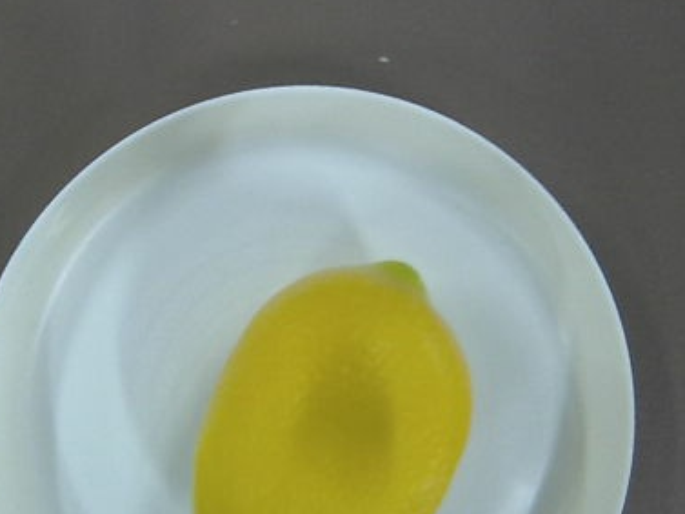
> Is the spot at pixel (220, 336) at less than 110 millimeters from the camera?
no
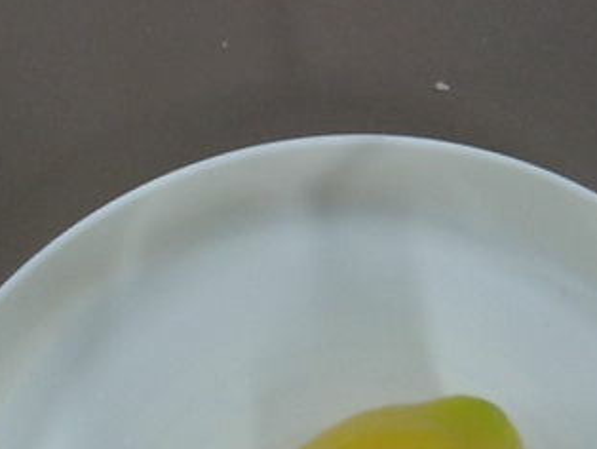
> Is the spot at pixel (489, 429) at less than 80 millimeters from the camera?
no
